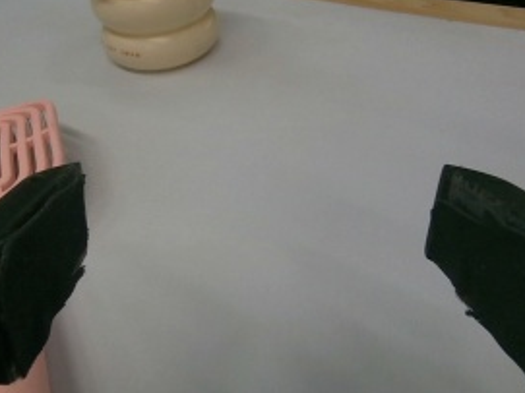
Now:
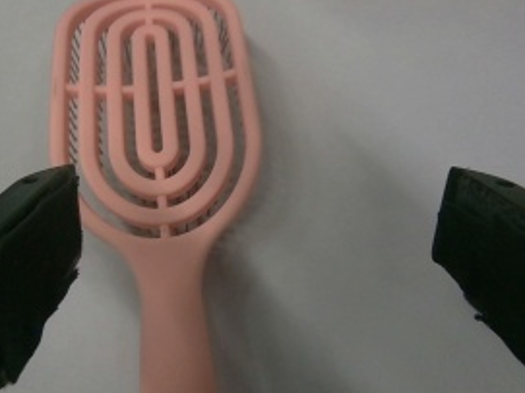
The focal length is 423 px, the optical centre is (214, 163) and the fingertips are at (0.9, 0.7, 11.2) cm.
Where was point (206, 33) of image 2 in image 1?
[33, 119]
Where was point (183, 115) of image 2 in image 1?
[15, 159]
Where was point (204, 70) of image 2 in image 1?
[30, 135]
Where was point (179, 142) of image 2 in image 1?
[12, 172]
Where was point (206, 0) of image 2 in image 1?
[36, 105]
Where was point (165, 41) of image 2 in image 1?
[7, 128]
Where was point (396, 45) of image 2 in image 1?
[174, 116]
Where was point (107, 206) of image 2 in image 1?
out of view
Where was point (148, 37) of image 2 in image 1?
out of view
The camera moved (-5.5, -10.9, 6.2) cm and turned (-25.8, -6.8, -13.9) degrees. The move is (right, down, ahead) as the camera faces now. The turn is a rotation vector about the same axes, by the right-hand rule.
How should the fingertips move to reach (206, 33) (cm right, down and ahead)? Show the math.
In image 1: (33, 119)
Lens distortion: small
With the camera's turn undone = (33, 119) rotated by (25.8, 6.8, 13.9) degrees = (105, -136)
Disparity in y = -136 - 33 = -169 px
Pixels from centre = -136 - 163 = -299 px
Depth = (focal length * move down - pixels from centre * move ahead) / disparity = (423 * (-10.9) - (-299) * 6.2) / (-169) = (-4610.7 - (-1853.8)) / (-169) = -2756.9 / (-169) = 16.3 cm
Right of the camera = (x - centre x) * depth / focal length = (206 - 214) * 16.3 / 423 = -0.3 cm
Down from the camera = (y - centre y) * depth / focal length = (33 - 163) * 16.3 / 423 = -5.0 cm
Offset = (right, down, depth) - fingertips = (-0.3, -5.0, 16.3) - (0.9, 0.7, 11.2) = (-1.2, -5.7, 5.1) cm
Between the fingers? no
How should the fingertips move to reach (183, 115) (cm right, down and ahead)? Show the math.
In image 1: (15, 159)
Lens distortion: small
With the camera's turn undone = (15, 159) rotated by (25.8, 6.8, 13.9) degrees = (83, -88)
Disparity in y = -88 - 115 = -203 px
Pixels from centre = -88 - 163 = -251 px
Depth = (focal length * move down - pixels from centre * move ahead) / disparity = (423 * (-10.9) - (-251) * 6.2) / (-203) = (-4610.7 - (-1556.2)) / (-203) = -3054.5 / (-203) = 15.0 cm
Right of the camera = (x - centre x) * depth / focal length = (183 - 214) * 15.0 / 423 = -1.1 cm
Down from the camera = (y - centre y) * depth / focal length = (115 - 163) * 15.0 / 423 = -1.7 cm
Offset = (right, down, depth) - fingertips = (-1.1, -1.7, 15.0) - (0.9, 0.7, 11.2) = (-2.0, -2.4, 3.8) cm
Between the fingers? no
